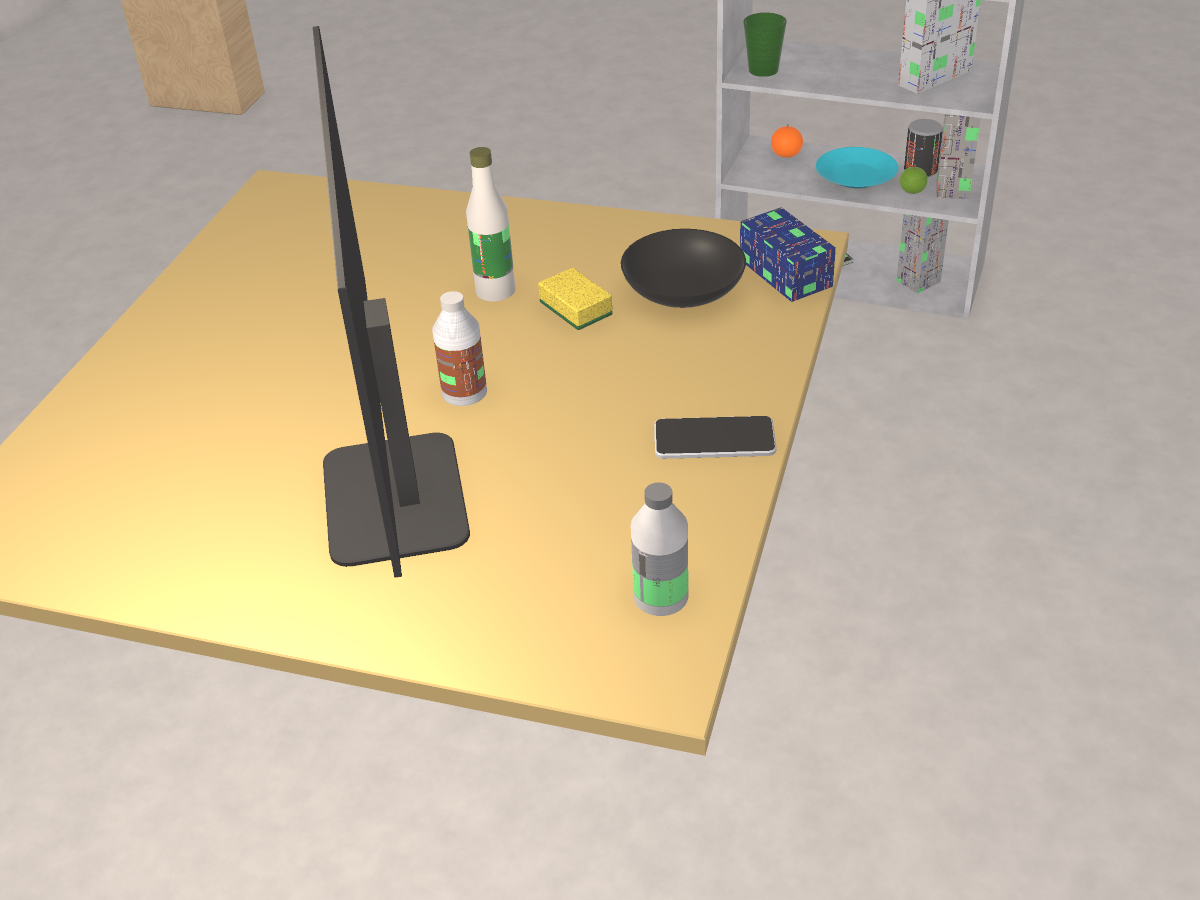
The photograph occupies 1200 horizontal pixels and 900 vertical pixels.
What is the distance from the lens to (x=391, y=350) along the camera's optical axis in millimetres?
1589

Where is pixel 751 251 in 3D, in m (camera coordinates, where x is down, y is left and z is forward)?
(-0.298, -0.227, 2.107)

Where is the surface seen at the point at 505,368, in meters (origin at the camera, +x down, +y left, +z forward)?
(-0.114, 0.132, 1.964)

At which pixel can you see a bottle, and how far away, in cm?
(489, 232), 201.7 cm

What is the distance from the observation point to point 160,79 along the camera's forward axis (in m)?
4.07

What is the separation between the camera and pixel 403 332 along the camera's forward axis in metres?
2.04

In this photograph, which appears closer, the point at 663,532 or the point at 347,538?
the point at 663,532

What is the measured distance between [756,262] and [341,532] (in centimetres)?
77.8

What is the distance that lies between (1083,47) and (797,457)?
2096 mm

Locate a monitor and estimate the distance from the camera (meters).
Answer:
(349,467), 1.799 meters

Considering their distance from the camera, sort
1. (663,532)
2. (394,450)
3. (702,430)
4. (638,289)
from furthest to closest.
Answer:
(638,289)
(702,430)
(394,450)
(663,532)

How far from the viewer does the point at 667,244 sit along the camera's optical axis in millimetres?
2136

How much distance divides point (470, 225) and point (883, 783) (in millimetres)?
1067

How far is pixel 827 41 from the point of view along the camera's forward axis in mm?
4276

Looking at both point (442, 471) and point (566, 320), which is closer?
point (442, 471)

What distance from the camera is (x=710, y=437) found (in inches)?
71.46

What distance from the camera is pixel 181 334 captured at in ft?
6.77

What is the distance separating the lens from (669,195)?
3612 mm

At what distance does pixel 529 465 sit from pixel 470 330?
0.646 ft
